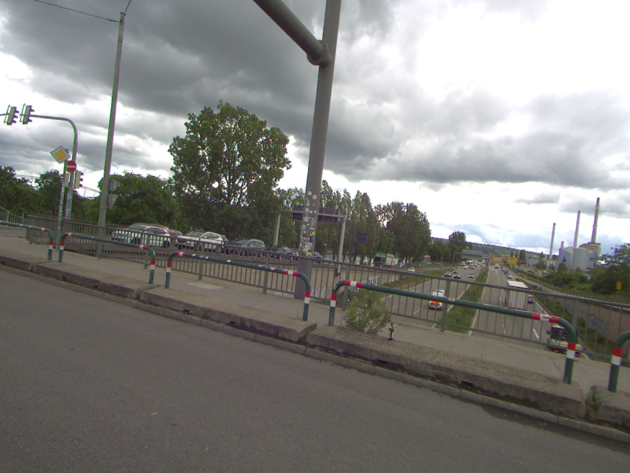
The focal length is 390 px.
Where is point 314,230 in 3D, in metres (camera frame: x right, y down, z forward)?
(-0.02, -0.13, 9.28)

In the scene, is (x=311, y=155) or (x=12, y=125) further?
(x=12, y=125)

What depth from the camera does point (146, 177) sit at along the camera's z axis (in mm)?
40878

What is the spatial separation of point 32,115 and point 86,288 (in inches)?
717

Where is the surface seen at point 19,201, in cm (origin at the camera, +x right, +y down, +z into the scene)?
(-2424, -278, 3241)

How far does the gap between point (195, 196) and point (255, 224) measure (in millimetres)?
8963

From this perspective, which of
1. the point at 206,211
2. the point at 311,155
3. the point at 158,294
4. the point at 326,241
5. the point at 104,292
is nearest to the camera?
the point at 158,294

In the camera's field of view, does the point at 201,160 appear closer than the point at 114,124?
No

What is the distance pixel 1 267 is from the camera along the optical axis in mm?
9099

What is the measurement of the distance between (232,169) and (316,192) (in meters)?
55.2

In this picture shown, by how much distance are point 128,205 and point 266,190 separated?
18.6 metres

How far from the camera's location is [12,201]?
103 ft

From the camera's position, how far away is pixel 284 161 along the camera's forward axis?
178 ft

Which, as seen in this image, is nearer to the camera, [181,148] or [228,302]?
[228,302]

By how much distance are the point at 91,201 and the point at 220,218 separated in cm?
1442

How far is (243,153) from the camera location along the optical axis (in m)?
50.9

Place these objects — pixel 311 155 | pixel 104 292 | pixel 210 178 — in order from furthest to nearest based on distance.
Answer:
pixel 210 178 > pixel 311 155 > pixel 104 292

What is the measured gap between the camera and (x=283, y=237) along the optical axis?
66594mm

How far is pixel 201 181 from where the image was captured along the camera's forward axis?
49.3 m

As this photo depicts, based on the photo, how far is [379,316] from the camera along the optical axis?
546 centimetres

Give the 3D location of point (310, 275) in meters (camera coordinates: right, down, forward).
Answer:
(-0.09, 0.87, 9.04)

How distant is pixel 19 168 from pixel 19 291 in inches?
1195

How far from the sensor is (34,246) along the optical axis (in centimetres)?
1378
